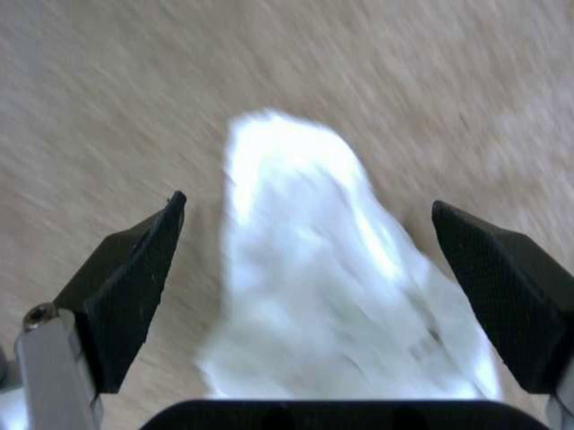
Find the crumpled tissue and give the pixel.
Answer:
[335, 280]

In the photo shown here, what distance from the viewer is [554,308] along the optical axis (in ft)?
0.228

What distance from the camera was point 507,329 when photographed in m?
0.084

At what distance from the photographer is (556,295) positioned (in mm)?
72

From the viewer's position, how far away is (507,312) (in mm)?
83

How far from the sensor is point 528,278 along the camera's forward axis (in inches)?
3.00

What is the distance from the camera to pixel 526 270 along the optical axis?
0.257ft

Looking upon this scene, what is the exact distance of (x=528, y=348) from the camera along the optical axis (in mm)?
76

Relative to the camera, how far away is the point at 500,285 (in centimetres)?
8.5
